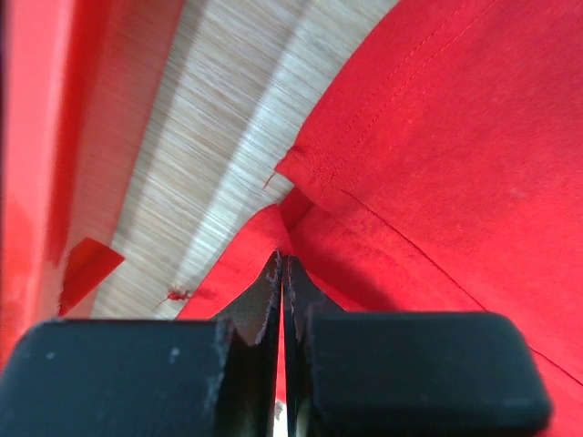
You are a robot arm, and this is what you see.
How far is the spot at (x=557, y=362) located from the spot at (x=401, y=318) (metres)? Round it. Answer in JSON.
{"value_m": 0.18}
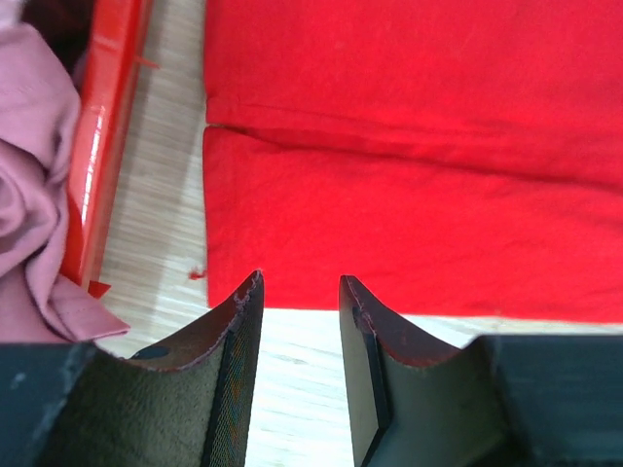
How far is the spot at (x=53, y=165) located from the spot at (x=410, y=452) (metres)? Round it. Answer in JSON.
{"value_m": 0.18}
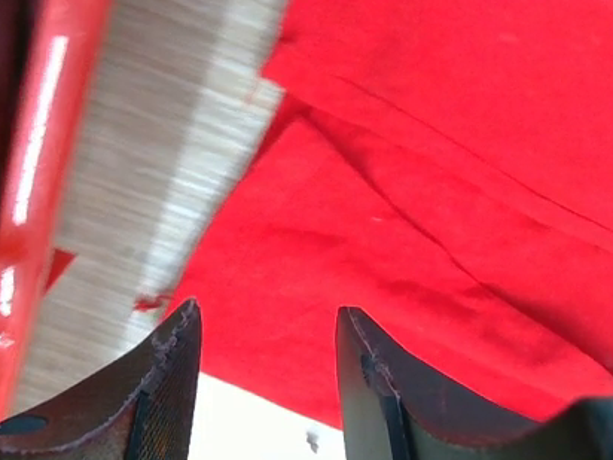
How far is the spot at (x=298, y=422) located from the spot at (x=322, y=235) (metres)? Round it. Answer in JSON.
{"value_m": 0.10}
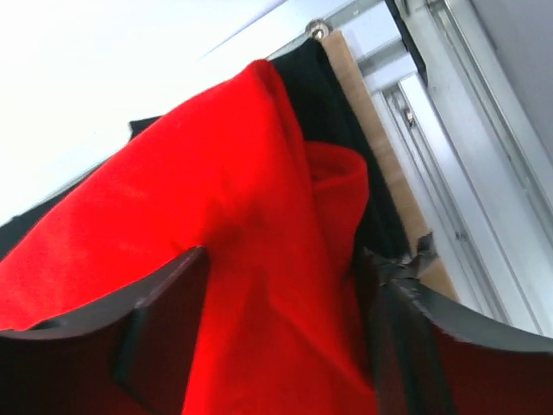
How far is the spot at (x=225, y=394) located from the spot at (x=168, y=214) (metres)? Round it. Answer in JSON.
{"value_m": 0.07}
